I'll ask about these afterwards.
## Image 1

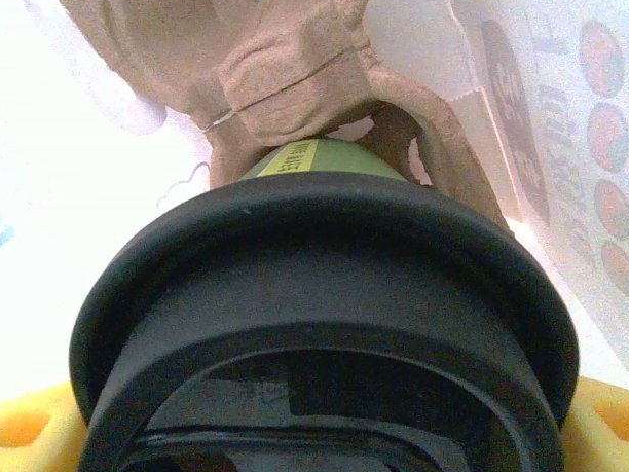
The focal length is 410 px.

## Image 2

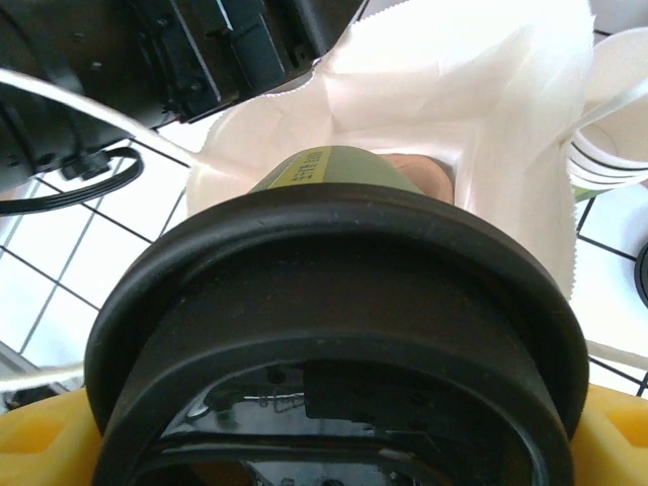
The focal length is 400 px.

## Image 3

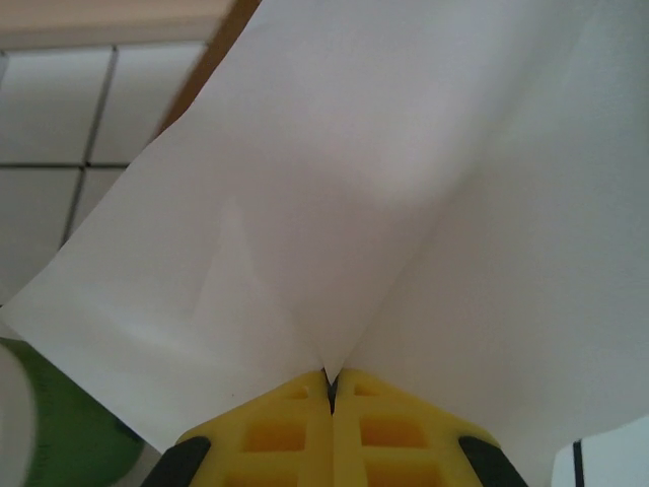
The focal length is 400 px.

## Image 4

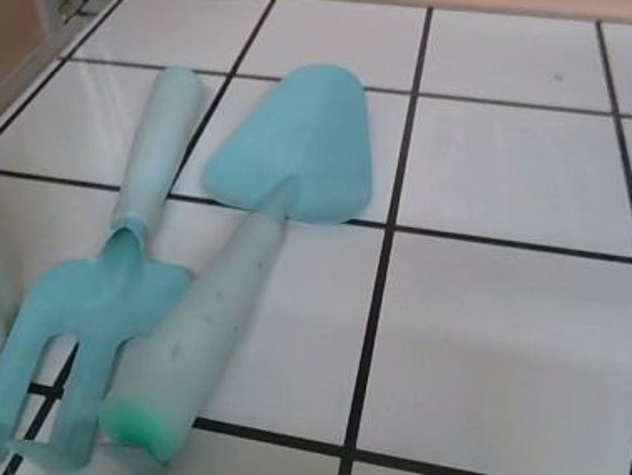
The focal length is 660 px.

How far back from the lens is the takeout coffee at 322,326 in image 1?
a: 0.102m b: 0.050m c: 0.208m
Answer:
b: 0.050m
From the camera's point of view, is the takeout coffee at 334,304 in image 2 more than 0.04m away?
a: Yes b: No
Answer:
a: Yes
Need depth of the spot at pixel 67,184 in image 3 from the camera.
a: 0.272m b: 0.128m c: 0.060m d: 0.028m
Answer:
a: 0.272m
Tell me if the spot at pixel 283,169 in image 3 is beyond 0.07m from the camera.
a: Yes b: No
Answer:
a: Yes
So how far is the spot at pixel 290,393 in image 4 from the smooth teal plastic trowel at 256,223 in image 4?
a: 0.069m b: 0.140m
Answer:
a: 0.069m
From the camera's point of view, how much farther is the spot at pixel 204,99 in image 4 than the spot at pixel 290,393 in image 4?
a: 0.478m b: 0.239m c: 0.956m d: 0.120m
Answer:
d: 0.120m
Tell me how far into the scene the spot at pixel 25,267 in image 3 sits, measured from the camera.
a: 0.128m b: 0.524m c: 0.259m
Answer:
c: 0.259m
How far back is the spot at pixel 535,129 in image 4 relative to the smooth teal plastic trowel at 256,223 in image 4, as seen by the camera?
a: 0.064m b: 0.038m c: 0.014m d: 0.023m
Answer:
a: 0.064m
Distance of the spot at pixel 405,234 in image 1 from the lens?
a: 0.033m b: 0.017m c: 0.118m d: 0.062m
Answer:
d: 0.062m
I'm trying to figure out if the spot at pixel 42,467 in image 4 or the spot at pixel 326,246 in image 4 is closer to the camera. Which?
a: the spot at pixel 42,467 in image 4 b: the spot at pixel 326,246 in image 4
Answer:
a: the spot at pixel 42,467 in image 4
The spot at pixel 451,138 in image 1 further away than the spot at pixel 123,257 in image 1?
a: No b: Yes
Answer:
b: Yes
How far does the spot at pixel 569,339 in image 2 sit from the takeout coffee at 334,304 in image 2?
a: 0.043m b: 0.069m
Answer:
a: 0.043m
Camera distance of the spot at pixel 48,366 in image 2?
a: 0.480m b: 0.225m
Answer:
a: 0.480m
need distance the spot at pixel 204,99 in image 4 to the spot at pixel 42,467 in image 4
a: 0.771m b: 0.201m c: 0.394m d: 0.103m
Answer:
b: 0.201m
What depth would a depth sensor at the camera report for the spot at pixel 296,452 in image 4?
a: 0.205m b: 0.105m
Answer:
a: 0.205m
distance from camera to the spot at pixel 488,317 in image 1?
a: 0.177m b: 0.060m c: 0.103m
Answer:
b: 0.060m
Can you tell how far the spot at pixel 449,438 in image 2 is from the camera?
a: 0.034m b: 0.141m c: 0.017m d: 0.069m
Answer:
d: 0.069m
